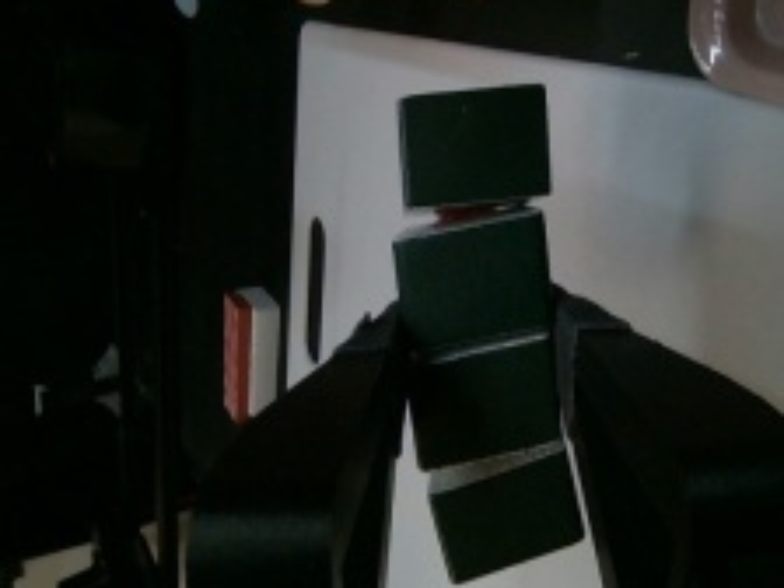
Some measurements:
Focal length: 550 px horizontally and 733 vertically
Input: how long the sushi roll is?
A: 6.6 cm
B: 3.5 cm
Output: B
